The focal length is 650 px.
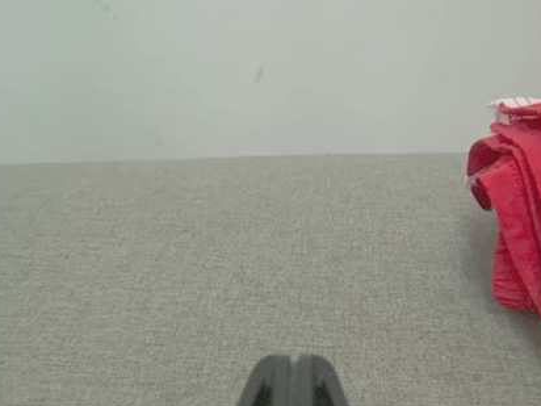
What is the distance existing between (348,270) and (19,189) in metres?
0.23

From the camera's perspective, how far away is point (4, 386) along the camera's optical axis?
232 millimetres

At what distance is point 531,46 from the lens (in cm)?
64.1

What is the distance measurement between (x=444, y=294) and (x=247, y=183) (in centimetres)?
16.4

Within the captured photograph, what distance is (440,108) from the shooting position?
677mm

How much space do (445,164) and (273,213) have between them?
0.13 metres

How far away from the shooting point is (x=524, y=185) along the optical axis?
0.742 feet

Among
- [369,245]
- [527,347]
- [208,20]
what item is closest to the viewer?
[527,347]

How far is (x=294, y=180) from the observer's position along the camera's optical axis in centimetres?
39.3

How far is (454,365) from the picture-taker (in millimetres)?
225

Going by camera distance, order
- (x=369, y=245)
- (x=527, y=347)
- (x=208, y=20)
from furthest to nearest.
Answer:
(x=208, y=20), (x=369, y=245), (x=527, y=347)

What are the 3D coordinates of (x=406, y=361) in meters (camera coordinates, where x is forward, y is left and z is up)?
(0.227, -0.048, -0.058)

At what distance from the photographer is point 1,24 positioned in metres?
0.69

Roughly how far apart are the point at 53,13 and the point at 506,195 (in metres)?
0.57

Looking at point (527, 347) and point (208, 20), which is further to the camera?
point (208, 20)

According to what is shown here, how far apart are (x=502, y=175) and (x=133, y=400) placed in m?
0.15

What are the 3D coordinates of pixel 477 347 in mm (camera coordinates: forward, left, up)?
(233, -76, -54)

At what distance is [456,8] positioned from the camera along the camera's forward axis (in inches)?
24.95

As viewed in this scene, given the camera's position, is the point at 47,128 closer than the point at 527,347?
No

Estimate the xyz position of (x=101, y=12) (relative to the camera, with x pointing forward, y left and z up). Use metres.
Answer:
(0.673, 0.169, 0.186)

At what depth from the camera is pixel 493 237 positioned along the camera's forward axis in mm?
305

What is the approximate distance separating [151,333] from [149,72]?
485 millimetres
